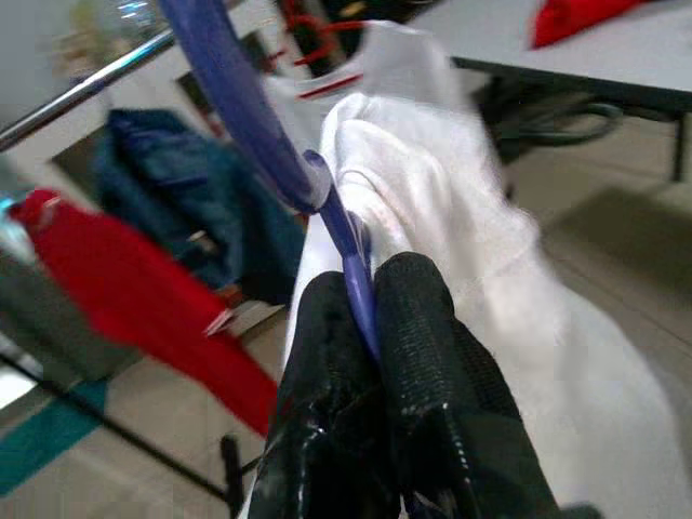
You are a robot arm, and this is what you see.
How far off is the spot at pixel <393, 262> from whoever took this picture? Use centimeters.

Roughly 8.4 cm.

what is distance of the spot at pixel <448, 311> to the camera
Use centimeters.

Roughly 7.1 cm.

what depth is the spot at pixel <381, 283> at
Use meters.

Roughly 0.080 m.

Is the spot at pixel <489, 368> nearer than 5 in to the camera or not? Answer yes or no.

Yes.

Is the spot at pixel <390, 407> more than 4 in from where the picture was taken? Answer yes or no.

No.

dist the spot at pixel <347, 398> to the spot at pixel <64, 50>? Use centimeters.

Roughly 117.8 cm.

